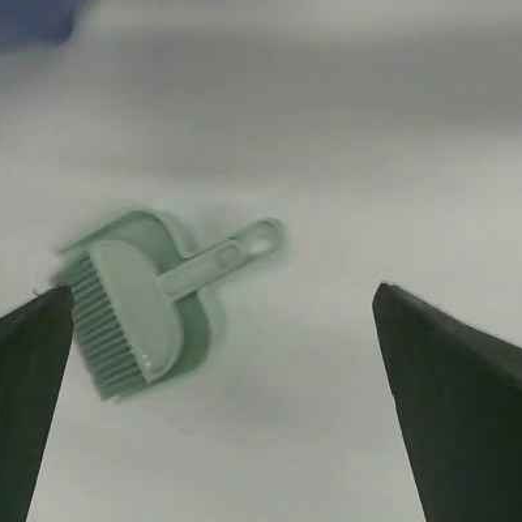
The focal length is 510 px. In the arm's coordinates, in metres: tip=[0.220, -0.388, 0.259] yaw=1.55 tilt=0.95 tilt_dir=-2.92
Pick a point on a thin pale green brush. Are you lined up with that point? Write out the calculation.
Thin pale green brush: pixel (128, 322)
Going straight down, the gripper lands at: (334, 255)
Error right in the image ≈ -0.174 m
Error up in the image ≈ -0.058 m
Image right, in the arm's axes = (cos(yaw), sin(yaw)) = (cos(1.55), sin(1.55)) = (0.021, 1.000)
Image up, in the arm's axes = (-sin(yaw), cos(yaw)) = (-1.000, 0.021)
Move = error right × image right + error up × image up = -0.174 × (0.021, 1.000) + (-0.058) × (-1.000, 0.021) = (0.054, -0.175) m
Target = tip + move = (0.220, -0.388) + (0.054, -0.175) = (0.274, -0.563) m
Length of the move = √(0.054² + (-0.175)²) = 0.183 m
Lined up (within 0.02 m)? 0.183 ≥ 0.02, so no
